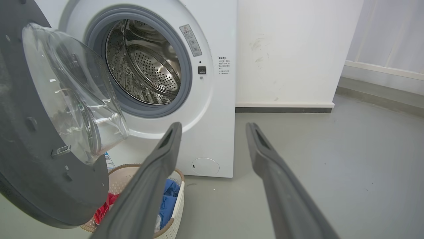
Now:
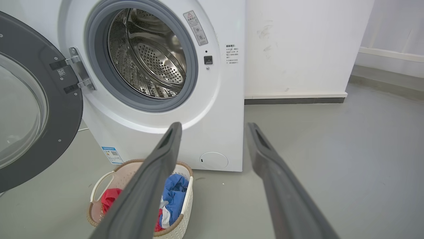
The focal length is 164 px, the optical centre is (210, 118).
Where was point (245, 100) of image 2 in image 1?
[236, 108]
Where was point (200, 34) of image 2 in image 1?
[195, 46]
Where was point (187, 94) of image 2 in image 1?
[182, 101]
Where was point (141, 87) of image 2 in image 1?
[136, 93]
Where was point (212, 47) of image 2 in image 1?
[206, 58]
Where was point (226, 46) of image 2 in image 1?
[218, 58]
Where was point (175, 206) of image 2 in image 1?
[166, 211]
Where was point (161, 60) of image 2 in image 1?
[157, 67]
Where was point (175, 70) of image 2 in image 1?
[170, 77]
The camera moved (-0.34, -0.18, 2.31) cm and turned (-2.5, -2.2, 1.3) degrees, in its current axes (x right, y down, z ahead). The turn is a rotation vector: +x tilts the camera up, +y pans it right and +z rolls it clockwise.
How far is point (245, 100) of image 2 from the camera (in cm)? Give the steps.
Match in image 1: (236, 108)
Lens distortion: small
With the camera's turn undone = (236, 108) rotated by (2.5, 2.2, -1.3) degrees = (242, 100)
Parallax in x = 242 − 245 = -3 px, too small to triangulate
Estimated depth ≈ 112.2 cm
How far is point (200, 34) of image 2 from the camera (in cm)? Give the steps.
Match in image 1: (195, 46)
Lens distortion: small
With the camera's turn undone = (195, 46) rotated by (2.5, 2.2, -1.3) degrees = (199, 38)
Parallax in y = 38 − 34 = 4 px, too small to triangulate
Estimated depth ≈ 40.6 cm
